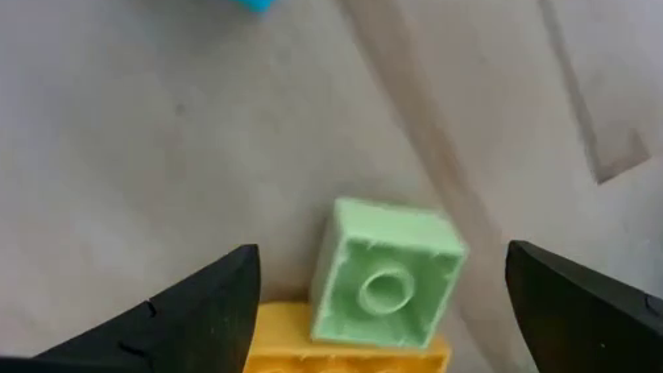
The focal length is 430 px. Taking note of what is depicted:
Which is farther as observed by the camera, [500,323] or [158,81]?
[500,323]

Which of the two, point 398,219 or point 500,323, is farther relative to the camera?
point 500,323

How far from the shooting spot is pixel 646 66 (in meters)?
0.11

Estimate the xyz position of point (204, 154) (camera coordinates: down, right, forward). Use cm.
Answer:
(-0.8, -3.3, 11.3)

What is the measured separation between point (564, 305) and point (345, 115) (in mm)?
66

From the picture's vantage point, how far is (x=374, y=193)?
0.12 metres

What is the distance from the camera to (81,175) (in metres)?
0.11

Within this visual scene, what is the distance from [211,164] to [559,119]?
9.6 centimetres

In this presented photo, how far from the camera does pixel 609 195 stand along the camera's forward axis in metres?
0.13

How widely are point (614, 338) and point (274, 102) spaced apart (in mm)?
87

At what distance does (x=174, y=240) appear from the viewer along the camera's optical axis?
122mm

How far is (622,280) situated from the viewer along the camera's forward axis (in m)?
0.14

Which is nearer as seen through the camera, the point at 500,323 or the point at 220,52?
the point at 220,52

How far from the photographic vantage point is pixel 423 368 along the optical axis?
11.9 cm

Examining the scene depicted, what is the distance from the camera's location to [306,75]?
0.352ft

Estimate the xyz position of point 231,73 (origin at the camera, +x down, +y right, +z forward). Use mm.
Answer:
(-27, -24, 106)

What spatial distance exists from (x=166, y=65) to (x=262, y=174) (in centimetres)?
3.5

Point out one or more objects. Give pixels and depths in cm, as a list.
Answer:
- pale green block [388, 276]: 10.9 cm
